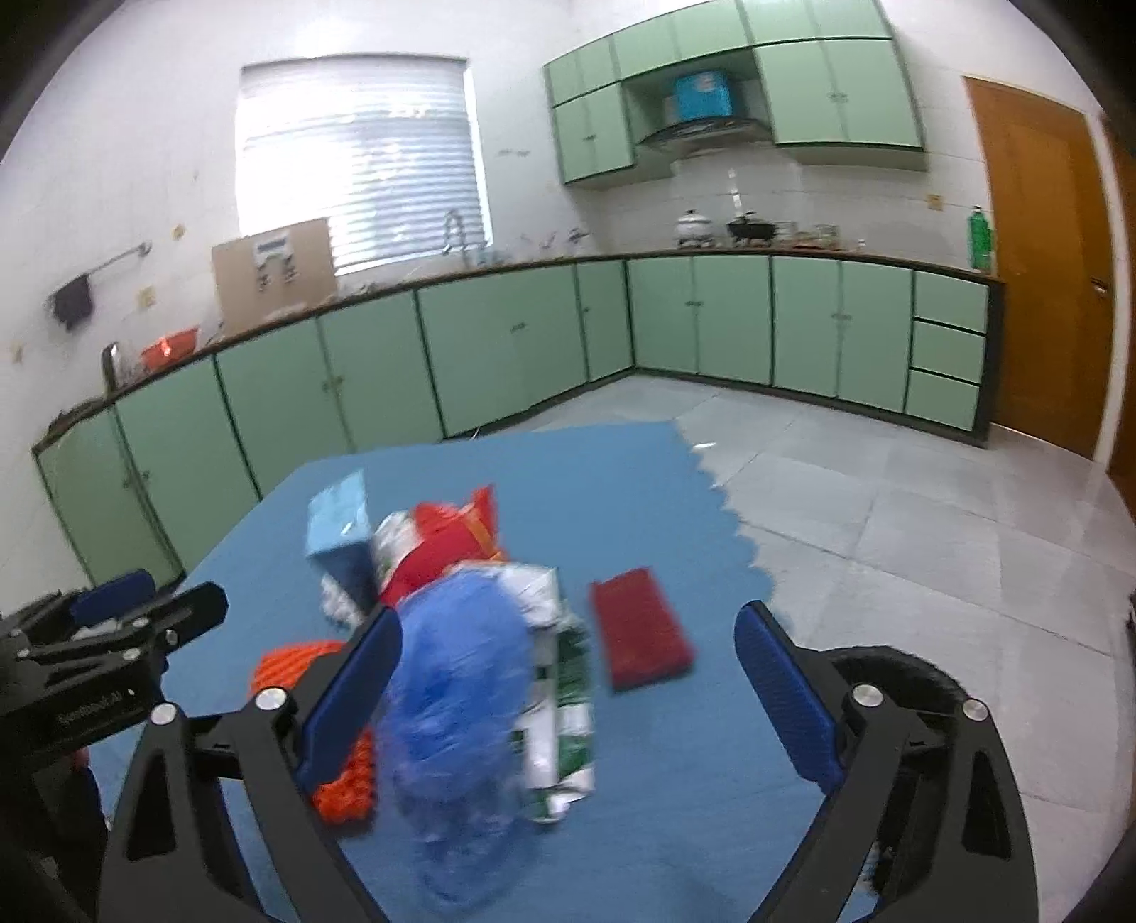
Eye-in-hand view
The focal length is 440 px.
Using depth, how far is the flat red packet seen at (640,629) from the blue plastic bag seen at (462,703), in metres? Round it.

0.12

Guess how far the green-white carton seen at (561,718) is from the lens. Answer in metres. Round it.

0.20

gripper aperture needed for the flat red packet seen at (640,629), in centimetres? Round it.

5

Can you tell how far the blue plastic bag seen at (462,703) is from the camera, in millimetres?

144

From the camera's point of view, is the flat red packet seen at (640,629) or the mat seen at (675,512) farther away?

mat

